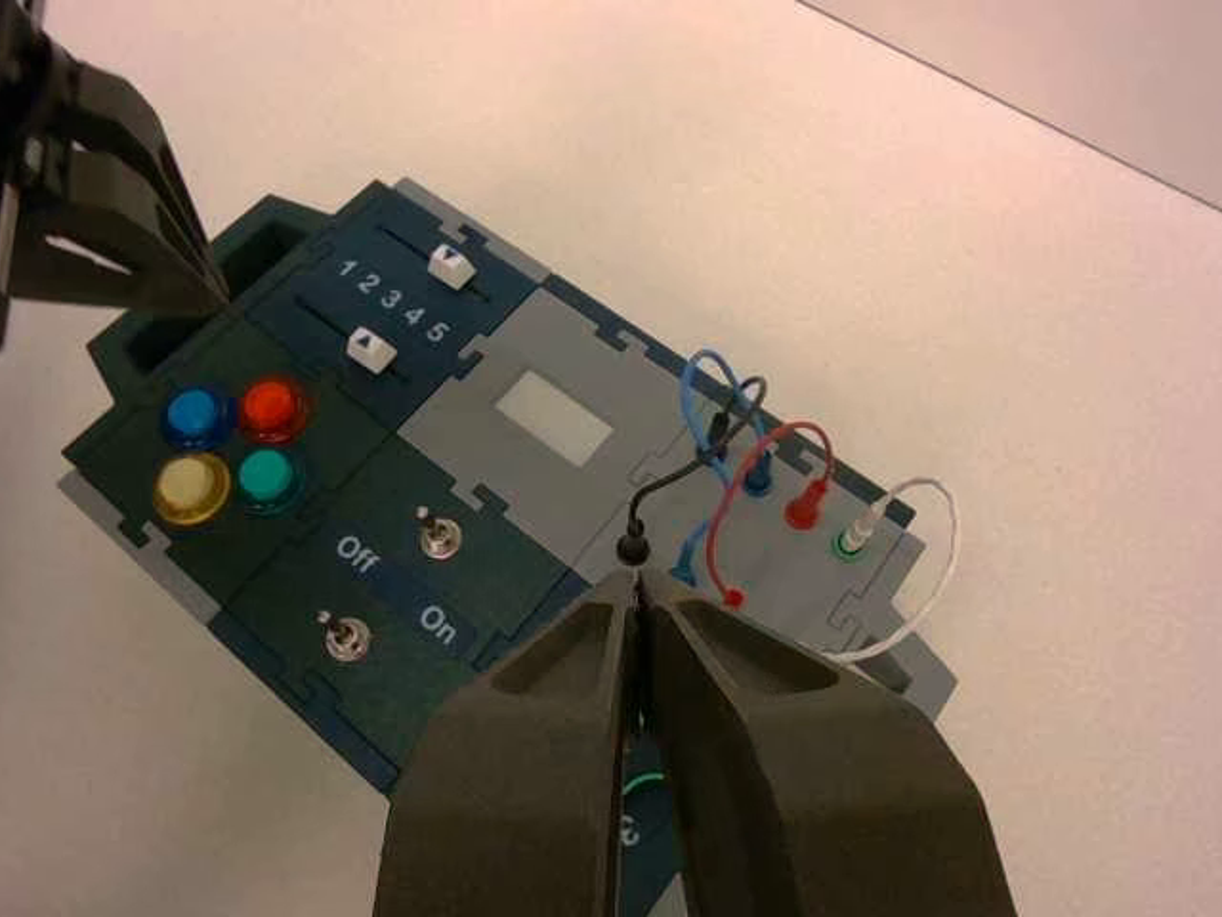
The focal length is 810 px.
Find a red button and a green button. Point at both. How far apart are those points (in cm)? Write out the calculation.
Red button: pixel (272, 402), depth ~ 34.9 cm
Green button: pixel (266, 476), depth ~ 33.5 cm
Gap across the image ~ 3.2 cm
Depth gap = 34.9 - 33.5 = 1.4 cm
Total distance = sqrt(gap across the image**2 + depth gap**2) = sqrt(3.2**2 + 1.4**2) = 3.5 cm
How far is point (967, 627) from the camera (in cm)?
40.0
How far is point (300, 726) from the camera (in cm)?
38.1
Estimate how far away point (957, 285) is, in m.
0.48
